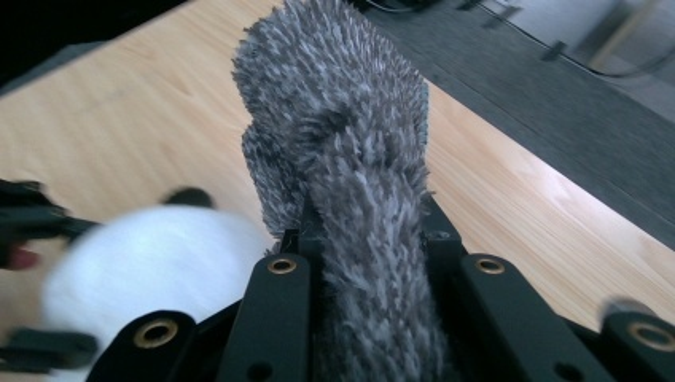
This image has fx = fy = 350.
[request] how far between the grey fuzzy cloth at (351, 159) and the surface at (26, 104)
[reply] 41.4 cm
[request] how far between the surface at (448, 31) and the surface at (556, 220)
[reply] 126.8 cm
[request] how far between the surface at (572, 96) and the surface at (570, 201)
[reply] 115.7 cm
[request] how far between the surface at (487, 128) and the surface at (255, 301)
[reply] 33.5 cm
[request] Work out how far the grey fuzzy cloth at (351, 159) is from the camera's viewpoint.
[reply] 8.5 cm
[request] What's the depth to the surface at (572, 96)?
[reply] 121.8 cm
